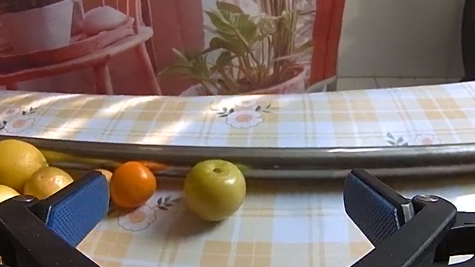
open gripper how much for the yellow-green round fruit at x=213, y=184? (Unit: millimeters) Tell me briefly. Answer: Maybe 44 mm.
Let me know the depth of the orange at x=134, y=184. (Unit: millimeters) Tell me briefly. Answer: Maybe 301 mm.
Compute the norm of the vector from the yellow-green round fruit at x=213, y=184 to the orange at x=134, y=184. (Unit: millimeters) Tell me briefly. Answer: The distance is about 66 mm.
